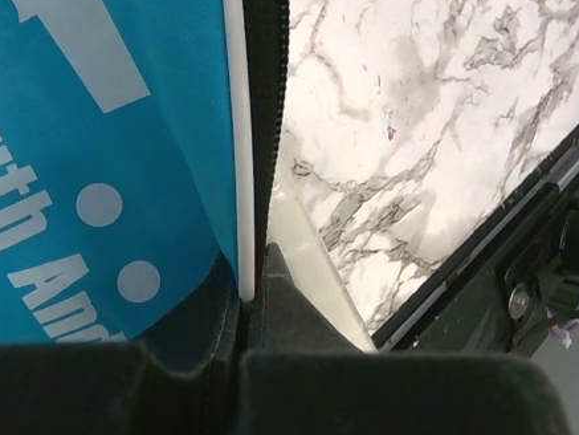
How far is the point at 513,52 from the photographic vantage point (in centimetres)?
36.5

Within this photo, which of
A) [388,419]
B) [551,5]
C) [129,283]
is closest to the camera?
[388,419]

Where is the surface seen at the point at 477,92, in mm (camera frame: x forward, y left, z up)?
(346, -126, 84)

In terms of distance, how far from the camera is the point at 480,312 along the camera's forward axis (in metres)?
0.40

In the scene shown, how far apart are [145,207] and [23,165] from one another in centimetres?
3.7

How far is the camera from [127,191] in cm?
15.6

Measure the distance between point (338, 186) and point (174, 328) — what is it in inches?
7.98

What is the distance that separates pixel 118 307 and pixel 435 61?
0.24 m

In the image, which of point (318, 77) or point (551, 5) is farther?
point (551, 5)

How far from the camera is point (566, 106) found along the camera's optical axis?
1.416 ft

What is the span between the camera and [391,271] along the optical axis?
0.32 m

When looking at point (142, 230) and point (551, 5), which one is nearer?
point (142, 230)

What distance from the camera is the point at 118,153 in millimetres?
153

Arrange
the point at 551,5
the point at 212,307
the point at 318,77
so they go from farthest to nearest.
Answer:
the point at 551,5 > the point at 318,77 > the point at 212,307

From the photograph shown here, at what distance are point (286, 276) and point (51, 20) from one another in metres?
0.10

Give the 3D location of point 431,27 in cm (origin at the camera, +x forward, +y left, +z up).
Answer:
(30.4, -8.4, 11.3)

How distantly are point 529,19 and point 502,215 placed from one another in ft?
0.48

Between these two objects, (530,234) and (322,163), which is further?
(530,234)

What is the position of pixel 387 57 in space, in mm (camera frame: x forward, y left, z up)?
(286, -55, 89)

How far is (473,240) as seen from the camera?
1.246ft

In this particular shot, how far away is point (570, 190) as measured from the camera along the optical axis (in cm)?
45.7

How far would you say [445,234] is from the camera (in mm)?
353
